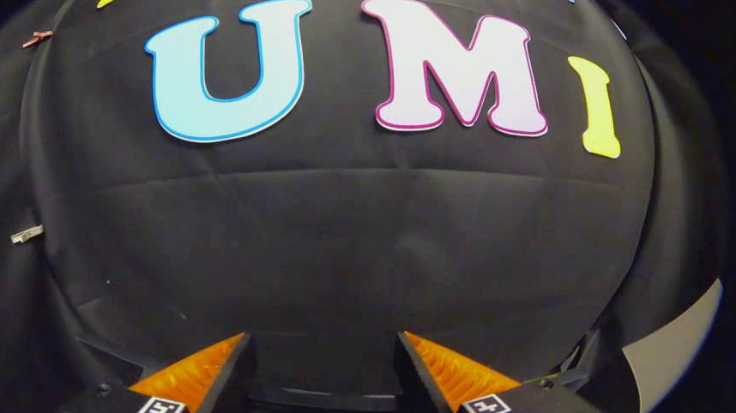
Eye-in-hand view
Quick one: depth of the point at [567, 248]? about 22.2 inches
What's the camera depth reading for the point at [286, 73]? about 16.1 inches
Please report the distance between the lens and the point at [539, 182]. about 20.2 inches
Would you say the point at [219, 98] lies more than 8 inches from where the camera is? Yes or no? yes
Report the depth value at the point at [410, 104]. about 17.7 inches
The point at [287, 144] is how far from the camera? about 17.4 inches
